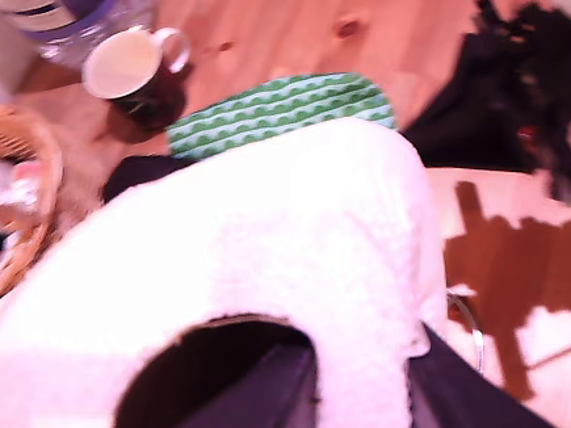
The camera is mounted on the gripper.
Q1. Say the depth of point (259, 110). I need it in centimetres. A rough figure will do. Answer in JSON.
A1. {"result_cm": 59}

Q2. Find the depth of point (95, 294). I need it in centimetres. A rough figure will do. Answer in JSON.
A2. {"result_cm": 11}

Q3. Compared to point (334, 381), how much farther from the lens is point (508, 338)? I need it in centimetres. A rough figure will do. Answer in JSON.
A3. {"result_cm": 38}

